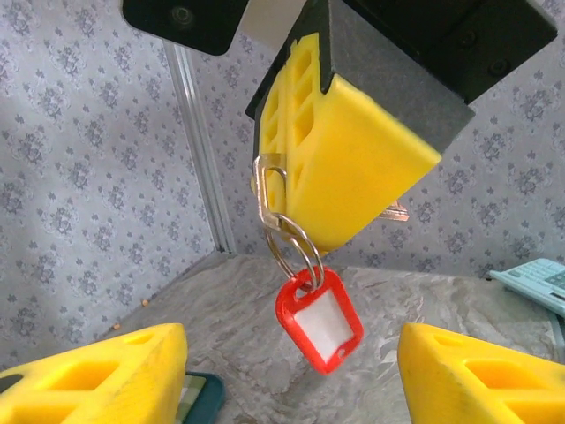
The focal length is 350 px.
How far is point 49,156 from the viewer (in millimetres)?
590

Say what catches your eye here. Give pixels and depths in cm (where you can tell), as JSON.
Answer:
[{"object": "red tag", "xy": [320, 319]}, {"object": "table", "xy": [221, 310], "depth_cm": 67.2}, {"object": "key", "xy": [263, 194], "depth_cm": 9.9}, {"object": "keyring", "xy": [306, 240]}, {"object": "calculator", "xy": [538, 281], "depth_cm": 55.9}]

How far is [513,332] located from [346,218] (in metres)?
0.550

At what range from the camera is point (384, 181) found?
0.086 metres

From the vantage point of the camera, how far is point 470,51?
0.112 m

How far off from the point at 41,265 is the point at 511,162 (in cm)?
83.4

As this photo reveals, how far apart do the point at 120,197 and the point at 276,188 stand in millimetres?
703

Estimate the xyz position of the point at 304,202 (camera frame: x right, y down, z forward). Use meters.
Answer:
(0.004, -0.002, 0.086)

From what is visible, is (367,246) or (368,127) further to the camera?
(367,246)

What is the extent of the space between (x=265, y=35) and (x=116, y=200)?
0.655 m

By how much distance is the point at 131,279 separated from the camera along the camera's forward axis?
73.8cm

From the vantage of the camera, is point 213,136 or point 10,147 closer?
point 10,147

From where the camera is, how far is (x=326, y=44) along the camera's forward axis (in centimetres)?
8.9

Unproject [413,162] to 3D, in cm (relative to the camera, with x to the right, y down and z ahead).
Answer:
(3.1, -1.2, 8.5)

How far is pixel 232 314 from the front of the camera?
65.7 centimetres

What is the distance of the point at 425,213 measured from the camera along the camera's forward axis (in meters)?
0.713

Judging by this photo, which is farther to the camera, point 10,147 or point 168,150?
point 168,150

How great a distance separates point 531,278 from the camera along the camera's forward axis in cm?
56.9
